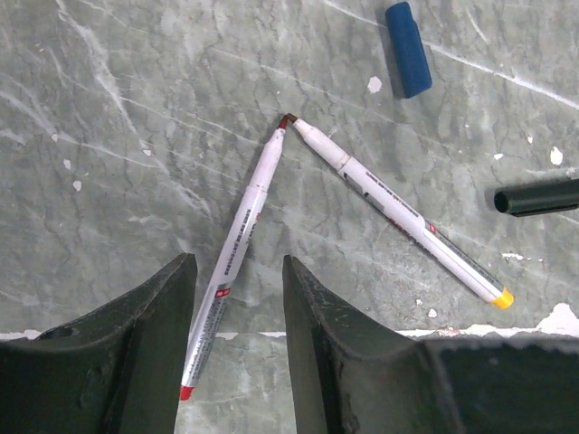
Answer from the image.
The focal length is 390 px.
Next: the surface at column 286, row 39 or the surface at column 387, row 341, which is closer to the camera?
the surface at column 387, row 341

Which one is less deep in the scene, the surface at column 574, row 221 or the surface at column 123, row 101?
the surface at column 123, row 101

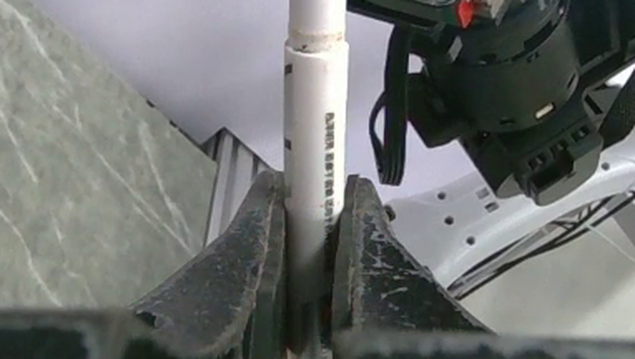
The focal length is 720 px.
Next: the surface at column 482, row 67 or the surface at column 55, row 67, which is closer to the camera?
the surface at column 482, row 67

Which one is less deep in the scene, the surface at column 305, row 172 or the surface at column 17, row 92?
the surface at column 305, row 172

